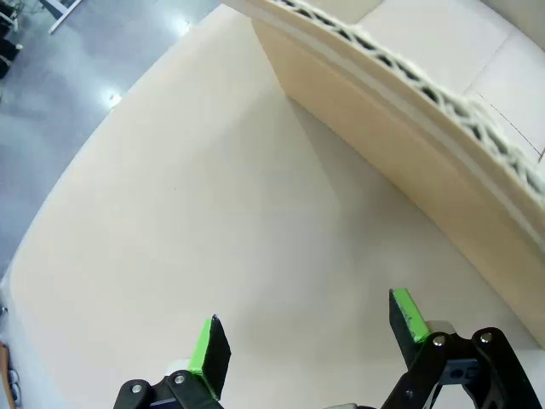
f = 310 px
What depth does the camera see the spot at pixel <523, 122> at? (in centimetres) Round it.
21
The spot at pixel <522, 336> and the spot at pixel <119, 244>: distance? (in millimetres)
398
